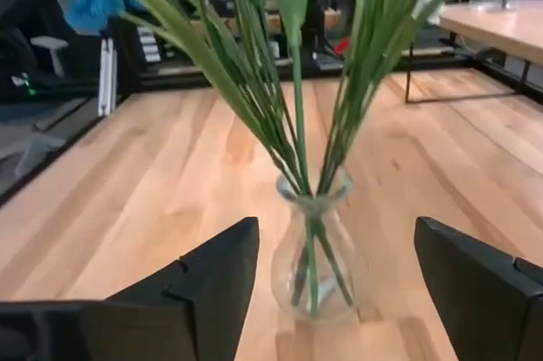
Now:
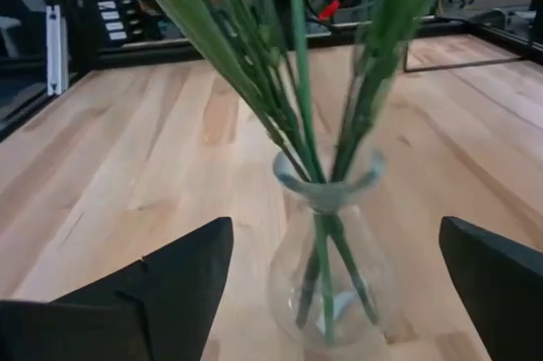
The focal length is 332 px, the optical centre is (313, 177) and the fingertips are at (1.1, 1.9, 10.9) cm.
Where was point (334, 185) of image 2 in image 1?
[319, 197]
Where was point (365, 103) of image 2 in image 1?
[344, 136]
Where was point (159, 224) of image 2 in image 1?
[191, 228]
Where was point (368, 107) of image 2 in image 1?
[346, 140]
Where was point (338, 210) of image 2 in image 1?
[322, 216]
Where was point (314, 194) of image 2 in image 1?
[304, 204]
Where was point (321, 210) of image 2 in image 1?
[309, 216]
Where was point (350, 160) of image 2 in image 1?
[332, 179]
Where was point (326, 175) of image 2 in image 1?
[313, 190]
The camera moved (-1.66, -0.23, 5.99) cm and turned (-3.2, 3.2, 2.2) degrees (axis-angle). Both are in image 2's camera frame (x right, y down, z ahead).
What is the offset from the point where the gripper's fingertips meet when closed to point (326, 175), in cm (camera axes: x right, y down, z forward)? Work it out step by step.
Match in image 1: (313, 190)
Lens distortion: small
With the camera's turn undone = (313, 190) rotated by (3.2, -3.2, -2.2) degrees = (295, 172)
Disparity in x = 295 − 326 = -31 px
Pixels from centre = 295 − 313 = -18 px
Depth = (focal length × move right − pixels from centre × move ahead) / disparity = (332 × (-1.66) − (-18) × 5.99) / (-31) = (-551.12 − (-107.82)) / (-31) = -443.3 / (-31) = 14.3 cm
Right of the camera = (x − centre x) × depth / focal length = (326 − 313) × 14.3 / 332 = 0.6 cm
Down from the camera = (y − centre y) × depth / focal length = (175 − 177) × 14.3 / 332 = -0.1 cm
Offset = (right, down, depth) − fingertips = (0.6, -0.1, 14.3) − (1.1, 1.9, 10.9) = (-0.5, -2.0, 3.4) cm
Between the fingers? no
